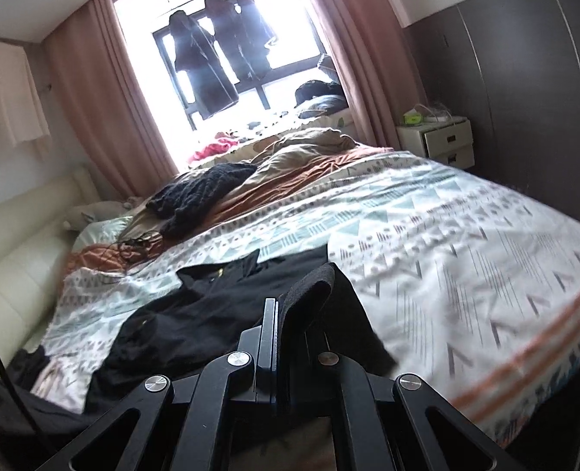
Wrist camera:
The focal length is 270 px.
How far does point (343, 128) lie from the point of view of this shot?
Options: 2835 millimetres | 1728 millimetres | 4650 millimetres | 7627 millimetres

1728 millimetres

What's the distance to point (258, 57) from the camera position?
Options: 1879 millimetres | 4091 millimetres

1879 millimetres

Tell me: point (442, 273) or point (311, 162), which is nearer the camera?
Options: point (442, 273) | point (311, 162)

point (442, 273)

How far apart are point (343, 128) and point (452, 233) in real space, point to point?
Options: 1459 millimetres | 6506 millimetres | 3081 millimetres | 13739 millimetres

1459 millimetres

